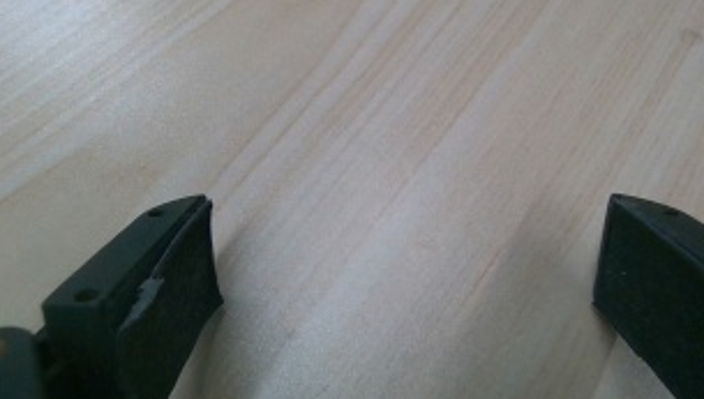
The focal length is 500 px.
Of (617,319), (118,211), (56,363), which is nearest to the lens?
(56,363)

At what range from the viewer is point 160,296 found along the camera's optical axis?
0.233 ft

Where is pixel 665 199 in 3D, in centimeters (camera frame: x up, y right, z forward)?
(0.0, 7.4, 11.7)

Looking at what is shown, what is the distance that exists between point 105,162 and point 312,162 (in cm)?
5.1

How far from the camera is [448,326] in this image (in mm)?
104

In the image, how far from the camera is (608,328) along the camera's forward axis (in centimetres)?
10.4

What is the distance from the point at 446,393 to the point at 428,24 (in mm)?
100

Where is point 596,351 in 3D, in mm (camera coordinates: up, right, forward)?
(-31, 50, 102)

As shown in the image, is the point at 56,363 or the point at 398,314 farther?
the point at 398,314

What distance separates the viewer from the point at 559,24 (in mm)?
144

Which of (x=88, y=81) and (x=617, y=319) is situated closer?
(x=617, y=319)

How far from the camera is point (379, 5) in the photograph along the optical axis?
0.15 m

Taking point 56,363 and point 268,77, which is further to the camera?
point 268,77

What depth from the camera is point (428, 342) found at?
0.10 m

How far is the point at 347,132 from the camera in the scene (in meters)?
0.13

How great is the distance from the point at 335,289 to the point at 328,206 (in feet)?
0.07

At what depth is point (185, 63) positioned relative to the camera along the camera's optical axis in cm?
13.7

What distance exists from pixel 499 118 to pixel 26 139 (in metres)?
0.12

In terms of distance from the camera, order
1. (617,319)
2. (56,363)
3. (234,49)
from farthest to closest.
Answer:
(234,49)
(617,319)
(56,363)

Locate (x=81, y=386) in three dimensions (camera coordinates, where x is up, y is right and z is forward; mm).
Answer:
(-23, -34, 63)

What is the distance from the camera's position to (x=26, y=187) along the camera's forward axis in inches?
4.70

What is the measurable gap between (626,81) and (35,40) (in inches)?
6.49

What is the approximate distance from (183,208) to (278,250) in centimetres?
3.1
